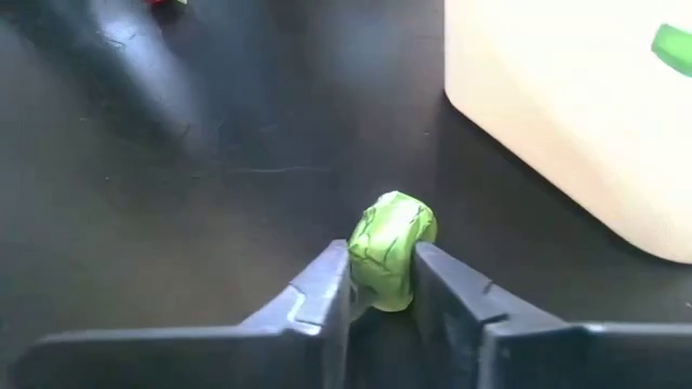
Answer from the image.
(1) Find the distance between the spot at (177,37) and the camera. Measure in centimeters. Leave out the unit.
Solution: 21.0
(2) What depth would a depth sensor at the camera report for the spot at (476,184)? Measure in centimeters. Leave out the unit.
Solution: 13.6
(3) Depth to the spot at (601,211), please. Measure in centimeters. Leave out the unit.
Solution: 11.8
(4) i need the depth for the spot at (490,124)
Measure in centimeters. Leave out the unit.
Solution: 14.2
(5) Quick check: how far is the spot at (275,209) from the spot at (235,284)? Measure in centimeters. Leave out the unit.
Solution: 3.2
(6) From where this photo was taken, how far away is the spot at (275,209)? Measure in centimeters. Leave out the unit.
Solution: 13.8
